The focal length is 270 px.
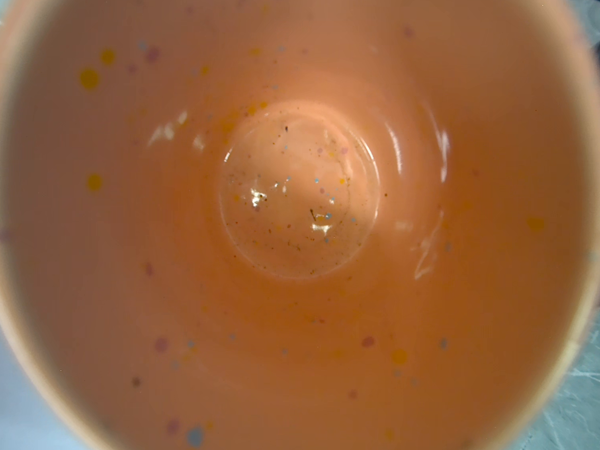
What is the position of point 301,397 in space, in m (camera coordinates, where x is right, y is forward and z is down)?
(0.001, 0.077, 0.045)

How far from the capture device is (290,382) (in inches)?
3.19

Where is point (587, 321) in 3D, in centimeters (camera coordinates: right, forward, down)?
(5.8, 5.3, 1.8)

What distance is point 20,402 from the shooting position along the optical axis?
18.0 centimetres

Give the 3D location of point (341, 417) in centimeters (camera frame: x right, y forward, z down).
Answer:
(1.0, 6.8, 4.4)

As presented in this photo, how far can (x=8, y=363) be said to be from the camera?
18.0 cm

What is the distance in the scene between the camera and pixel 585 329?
0.176ft

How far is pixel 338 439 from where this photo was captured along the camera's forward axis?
2.50 inches

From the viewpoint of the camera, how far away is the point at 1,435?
0.179 metres

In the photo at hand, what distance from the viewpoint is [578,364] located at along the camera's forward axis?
0.210 meters

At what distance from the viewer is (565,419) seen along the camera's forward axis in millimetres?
208

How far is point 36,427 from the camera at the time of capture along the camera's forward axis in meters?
0.181
